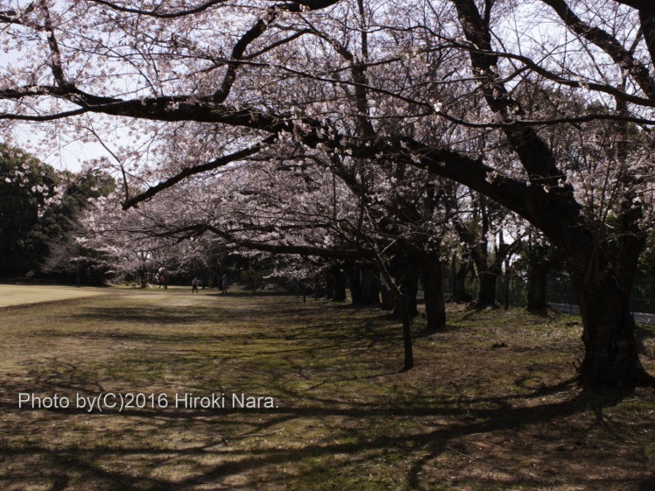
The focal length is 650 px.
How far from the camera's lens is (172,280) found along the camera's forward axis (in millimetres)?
63602

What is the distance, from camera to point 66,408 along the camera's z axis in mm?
6771

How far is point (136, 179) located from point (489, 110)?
545 cm

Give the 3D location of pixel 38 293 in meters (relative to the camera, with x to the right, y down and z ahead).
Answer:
(-15.75, 2.61, 35.52)

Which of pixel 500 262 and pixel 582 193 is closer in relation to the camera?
pixel 582 193

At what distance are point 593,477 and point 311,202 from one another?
1046 centimetres

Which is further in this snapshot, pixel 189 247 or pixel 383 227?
pixel 189 247

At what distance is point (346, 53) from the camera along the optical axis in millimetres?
8367

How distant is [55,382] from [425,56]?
238 inches

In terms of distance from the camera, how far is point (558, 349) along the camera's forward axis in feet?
38.4

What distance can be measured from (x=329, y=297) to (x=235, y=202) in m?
20.6

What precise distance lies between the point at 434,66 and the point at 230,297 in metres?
32.7

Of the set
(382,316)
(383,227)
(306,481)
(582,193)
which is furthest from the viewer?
(382,316)

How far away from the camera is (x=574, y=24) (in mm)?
8118

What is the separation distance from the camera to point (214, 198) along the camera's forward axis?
52.4 ft

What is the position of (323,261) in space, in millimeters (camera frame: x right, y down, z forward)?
(-153, 619, 25679)

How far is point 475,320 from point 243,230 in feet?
25.0

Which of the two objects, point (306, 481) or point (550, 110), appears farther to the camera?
point (550, 110)

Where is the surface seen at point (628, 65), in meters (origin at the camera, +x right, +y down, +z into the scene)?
(3.94, -2.37, 8.41)

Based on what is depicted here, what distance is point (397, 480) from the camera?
4.57 metres

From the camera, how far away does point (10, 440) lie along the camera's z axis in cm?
543

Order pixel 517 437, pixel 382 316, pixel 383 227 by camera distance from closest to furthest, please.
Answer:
pixel 517 437, pixel 383 227, pixel 382 316

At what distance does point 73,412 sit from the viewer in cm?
659
